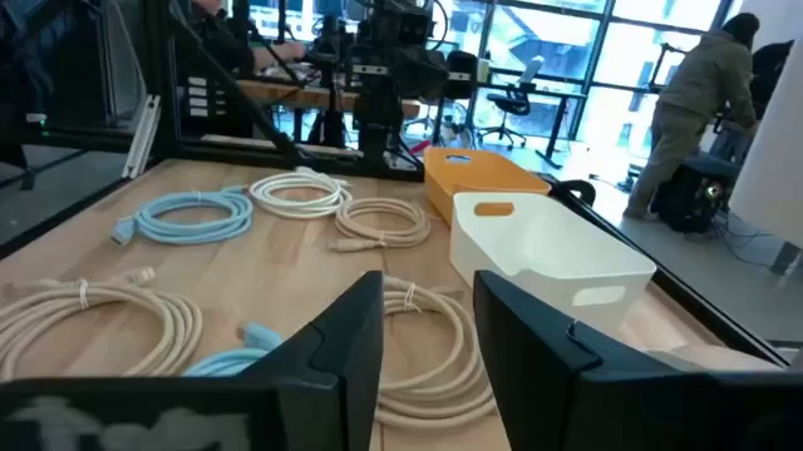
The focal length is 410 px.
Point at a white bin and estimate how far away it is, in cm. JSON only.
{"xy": [540, 244], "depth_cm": 52.7}
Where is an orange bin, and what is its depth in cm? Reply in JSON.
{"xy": [461, 169], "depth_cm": 70.9}
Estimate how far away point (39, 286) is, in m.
0.361
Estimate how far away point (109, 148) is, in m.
0.702
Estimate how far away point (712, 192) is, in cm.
303.1
